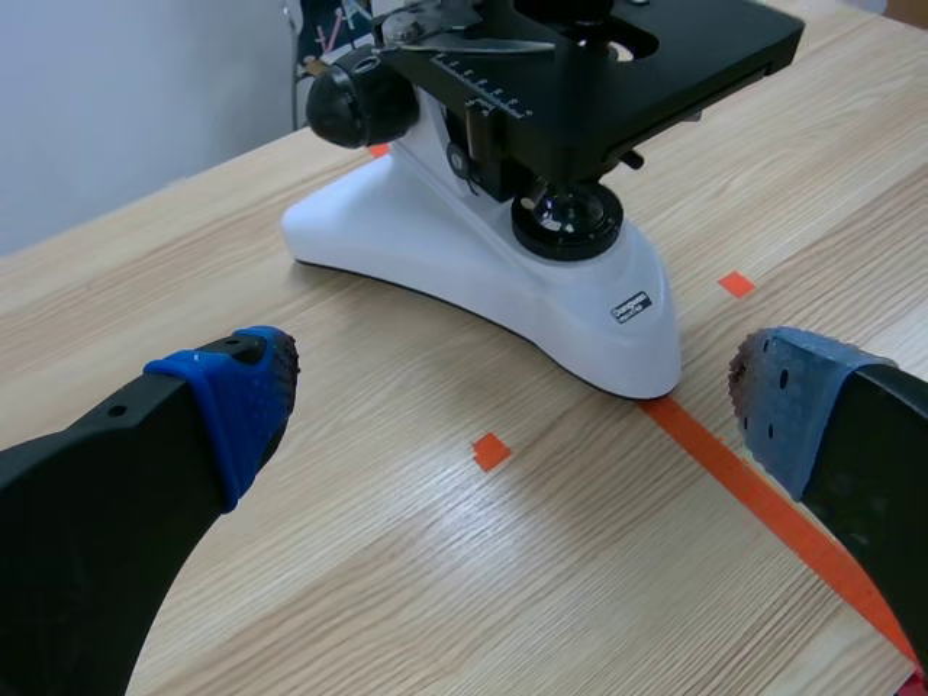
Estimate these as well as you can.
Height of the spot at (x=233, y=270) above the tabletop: 0.0 inches
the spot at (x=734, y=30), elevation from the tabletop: 7.3 inches
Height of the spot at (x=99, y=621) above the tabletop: 9.1 inches
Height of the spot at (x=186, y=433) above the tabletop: 9.0 inches
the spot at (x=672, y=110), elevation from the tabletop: 7.0 inches
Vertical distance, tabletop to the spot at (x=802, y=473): 8.3 inches
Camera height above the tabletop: 11.9 inches
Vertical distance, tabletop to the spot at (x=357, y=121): 5.0 inches
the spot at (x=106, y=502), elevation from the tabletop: 9.4 inches
